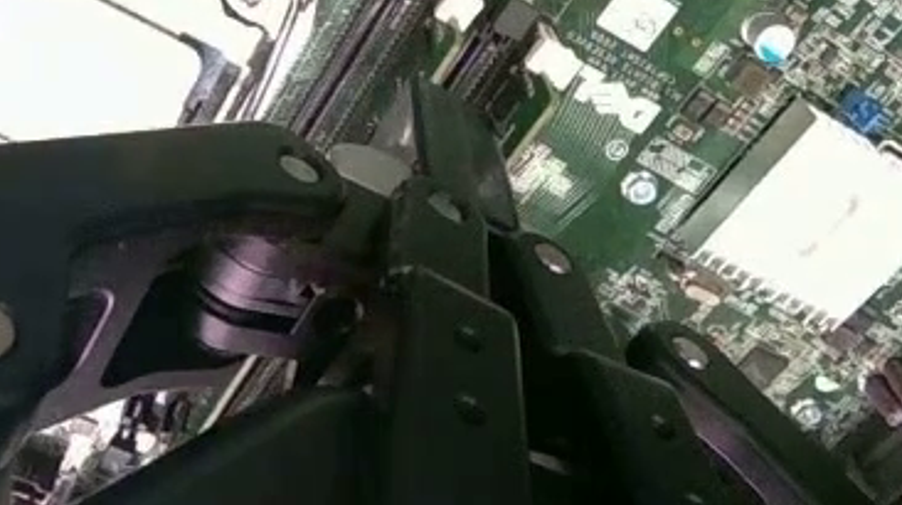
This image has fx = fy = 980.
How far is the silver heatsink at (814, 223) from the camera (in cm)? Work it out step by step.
Real span ≈ 4.0 cm
Endpoints: (759, 284), (880, 151)
Span in the image = √((880 − 759)² + (284 − 151)²) = 180 px
Depth = focal length × real span / span in the image = 980 × 4.0 / 180 = 21.8 cm
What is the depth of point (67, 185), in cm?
9.3
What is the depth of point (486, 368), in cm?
9.4
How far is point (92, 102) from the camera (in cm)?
20.5
